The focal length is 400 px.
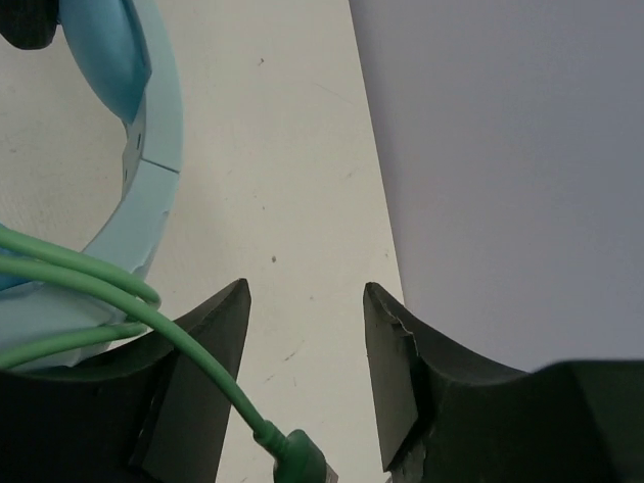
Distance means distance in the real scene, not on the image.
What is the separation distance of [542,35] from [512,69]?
0.129 feet

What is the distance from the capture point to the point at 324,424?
1.593 feet

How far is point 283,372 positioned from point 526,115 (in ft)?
1.26

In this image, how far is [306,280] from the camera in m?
0.46

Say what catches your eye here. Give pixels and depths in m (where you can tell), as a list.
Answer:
- plug (300, 457)
- headband (157, 129): 0.090 m
- wall (505, 151): 0.456 m
- cable (118, 292)

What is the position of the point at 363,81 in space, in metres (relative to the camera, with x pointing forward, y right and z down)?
(0.531, 0.055, -0.212)

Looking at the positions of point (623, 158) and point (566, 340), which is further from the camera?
point (566, 340)

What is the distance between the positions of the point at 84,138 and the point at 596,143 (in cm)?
46.3

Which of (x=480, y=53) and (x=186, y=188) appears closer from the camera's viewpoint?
(x=186, y=188)

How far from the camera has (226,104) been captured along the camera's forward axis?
385 mm

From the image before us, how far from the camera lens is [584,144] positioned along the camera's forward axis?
403 mm

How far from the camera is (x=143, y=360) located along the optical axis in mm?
76

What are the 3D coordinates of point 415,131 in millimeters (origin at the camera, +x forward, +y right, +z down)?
(522, 122, -144)

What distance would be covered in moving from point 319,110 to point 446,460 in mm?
455

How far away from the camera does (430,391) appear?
0.194 feet

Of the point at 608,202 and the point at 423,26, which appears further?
the point at 423,26

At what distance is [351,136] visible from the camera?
1.692ft

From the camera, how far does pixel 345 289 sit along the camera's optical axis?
20.12 inches
